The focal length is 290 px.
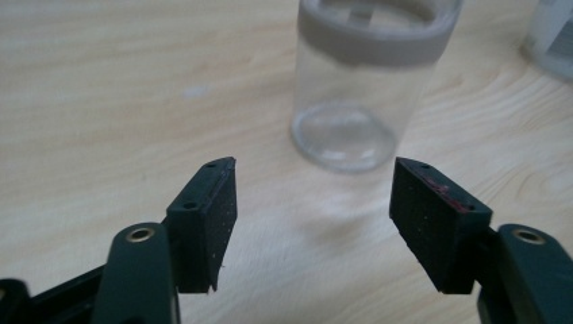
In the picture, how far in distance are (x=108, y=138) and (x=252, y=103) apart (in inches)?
4.23

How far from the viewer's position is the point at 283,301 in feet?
0.458

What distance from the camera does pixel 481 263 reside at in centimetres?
6.8

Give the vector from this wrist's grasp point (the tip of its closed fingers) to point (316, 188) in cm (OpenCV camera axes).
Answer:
(0.9, 0.9, 7.2)

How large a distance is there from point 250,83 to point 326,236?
0.513ft

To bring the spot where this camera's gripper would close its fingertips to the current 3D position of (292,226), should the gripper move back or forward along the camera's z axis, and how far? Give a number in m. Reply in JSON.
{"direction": "forward", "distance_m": 0.053}

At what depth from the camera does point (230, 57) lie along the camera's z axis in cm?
28.6

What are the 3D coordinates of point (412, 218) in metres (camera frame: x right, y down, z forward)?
(0.039, 0.017, 0.090)

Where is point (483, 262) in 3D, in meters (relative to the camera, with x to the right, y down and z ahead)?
(0.046, 0.023, 0.068)

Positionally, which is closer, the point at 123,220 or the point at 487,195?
the point at 123,220

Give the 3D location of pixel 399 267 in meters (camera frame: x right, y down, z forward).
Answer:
(0.059, 0.055, 0.153)

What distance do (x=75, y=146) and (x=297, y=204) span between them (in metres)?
0.157

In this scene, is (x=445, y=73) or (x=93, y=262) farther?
(x=445, y=73)

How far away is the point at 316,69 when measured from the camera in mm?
160

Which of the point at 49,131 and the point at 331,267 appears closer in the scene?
the point at 331,267

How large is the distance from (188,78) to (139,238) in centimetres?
22.0

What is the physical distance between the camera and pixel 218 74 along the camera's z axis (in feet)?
0.868

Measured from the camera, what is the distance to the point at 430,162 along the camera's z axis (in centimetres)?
20.4

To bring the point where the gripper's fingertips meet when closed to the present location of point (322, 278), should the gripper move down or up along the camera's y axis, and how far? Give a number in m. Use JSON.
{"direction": "down", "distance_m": 0.051}

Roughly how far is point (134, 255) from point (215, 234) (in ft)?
0.073

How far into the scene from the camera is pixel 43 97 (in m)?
0.231

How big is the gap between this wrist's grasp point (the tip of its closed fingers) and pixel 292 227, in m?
0.061

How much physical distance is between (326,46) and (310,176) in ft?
0.267

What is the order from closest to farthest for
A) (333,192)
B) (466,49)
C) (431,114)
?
(333,192), (431,114), (466,49)

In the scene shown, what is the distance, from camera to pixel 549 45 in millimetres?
288

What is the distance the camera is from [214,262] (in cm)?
7.7

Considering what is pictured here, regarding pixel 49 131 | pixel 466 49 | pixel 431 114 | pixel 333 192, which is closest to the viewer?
pixel 333 192
